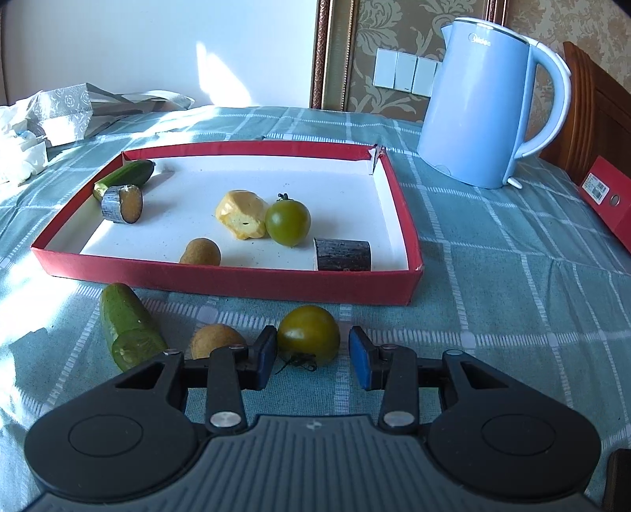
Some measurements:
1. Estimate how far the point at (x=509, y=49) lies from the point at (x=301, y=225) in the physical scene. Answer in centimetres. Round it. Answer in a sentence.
From the point at (x=301, y=225) to the point at (x=509, y=49) it is 34 cm.
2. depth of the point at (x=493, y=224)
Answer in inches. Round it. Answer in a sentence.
The depth of the point at (x=493, y=224) is 11 in.
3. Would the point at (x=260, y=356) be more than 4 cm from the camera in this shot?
Yes.
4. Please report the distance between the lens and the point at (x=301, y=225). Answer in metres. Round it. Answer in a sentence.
Along the camera's viewing axis, the point at (x=301, y=225) is 0.22 m out.
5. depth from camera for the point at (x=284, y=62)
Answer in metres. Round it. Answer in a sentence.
Measured from the camera, the point at (x=284, y=62) is 0.58 m away.
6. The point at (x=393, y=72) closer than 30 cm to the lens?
No.
